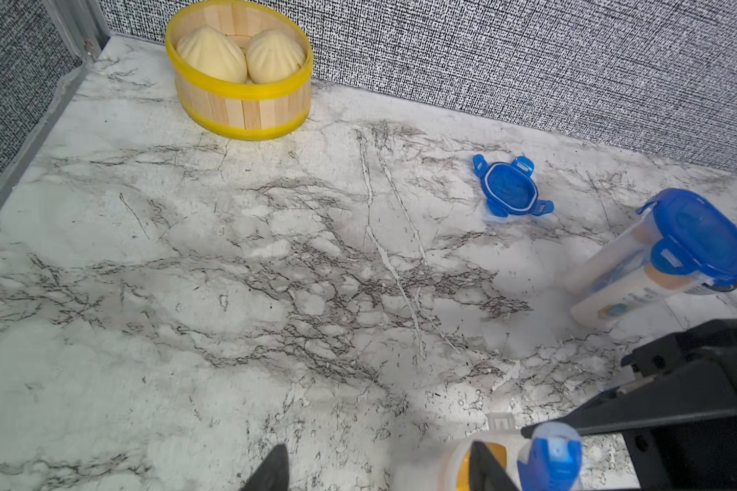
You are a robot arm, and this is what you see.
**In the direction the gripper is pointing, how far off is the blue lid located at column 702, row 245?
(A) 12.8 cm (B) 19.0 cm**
B

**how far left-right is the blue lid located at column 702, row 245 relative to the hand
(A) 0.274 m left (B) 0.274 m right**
B

